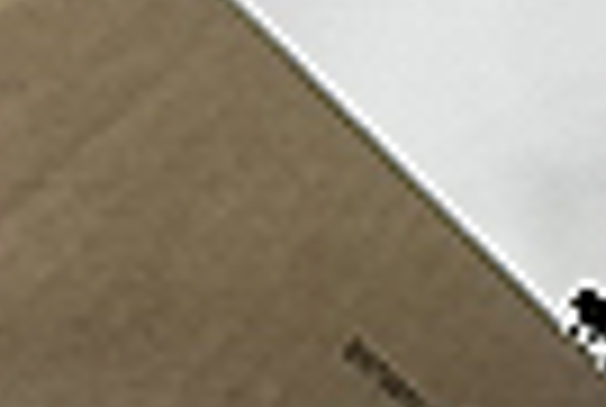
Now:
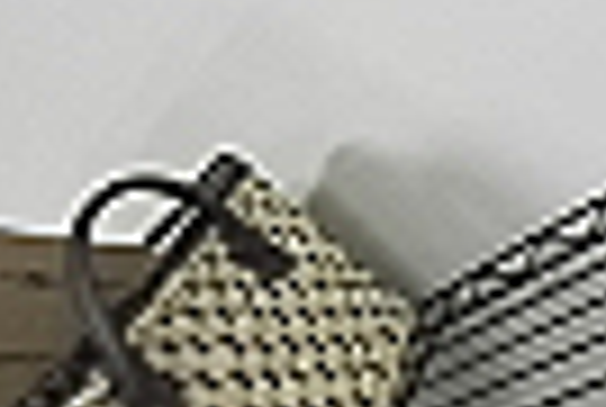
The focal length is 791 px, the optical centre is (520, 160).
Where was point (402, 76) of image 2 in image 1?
out of view
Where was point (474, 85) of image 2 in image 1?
out of view
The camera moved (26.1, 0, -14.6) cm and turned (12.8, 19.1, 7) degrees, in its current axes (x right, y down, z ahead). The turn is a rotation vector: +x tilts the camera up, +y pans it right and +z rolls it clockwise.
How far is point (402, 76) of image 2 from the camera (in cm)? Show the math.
Same point in image 1: out of view, so can't triangulate
Estimated depth ≈ 50.0 cm
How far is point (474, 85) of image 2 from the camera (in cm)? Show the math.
Same point in image 1: out of view, so can't triangulate
Estimated depth ≈ 48.3 cm
